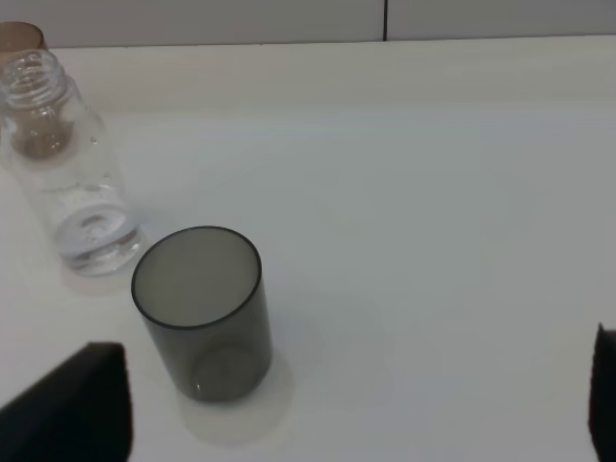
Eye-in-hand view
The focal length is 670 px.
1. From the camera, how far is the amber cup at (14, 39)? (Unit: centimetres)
53.3cm.
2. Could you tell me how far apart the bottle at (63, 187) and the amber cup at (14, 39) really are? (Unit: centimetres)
18.4cm.
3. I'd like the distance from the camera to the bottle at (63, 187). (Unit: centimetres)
42.1cm.
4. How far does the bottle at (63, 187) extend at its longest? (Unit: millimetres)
151mm.
